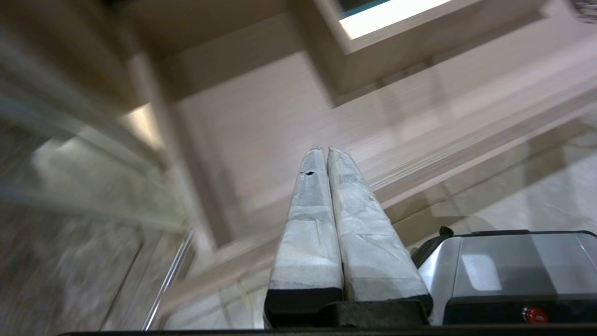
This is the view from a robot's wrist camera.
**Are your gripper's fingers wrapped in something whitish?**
Yes, both fingers are covered in a whitish wrapping.

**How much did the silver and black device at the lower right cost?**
I can't tell what it cost from this photo.

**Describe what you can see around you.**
My two pale-wrapped gripper fingers point up into the view, with a silver and black device at the lower right. Beyond them is a large, light-coloured piece that looks like wooden furniture, seen at a tilt and slightly blurred. A shiny, tiled-looking floor shows around it.

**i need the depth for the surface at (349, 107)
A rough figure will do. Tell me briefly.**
About 50cm.

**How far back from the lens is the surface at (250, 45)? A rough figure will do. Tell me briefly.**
53cm or so.

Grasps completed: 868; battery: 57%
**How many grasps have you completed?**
868 grasps

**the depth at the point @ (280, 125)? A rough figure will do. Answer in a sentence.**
The camera is 49cm from the point @ (280, 125).

